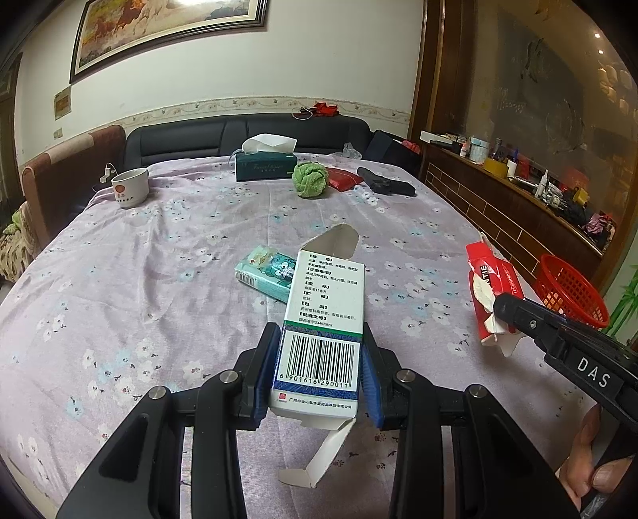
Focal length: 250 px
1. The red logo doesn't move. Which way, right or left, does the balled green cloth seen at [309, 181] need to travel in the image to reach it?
left
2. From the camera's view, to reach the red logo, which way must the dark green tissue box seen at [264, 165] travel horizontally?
left
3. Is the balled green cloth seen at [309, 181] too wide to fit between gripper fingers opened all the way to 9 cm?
No
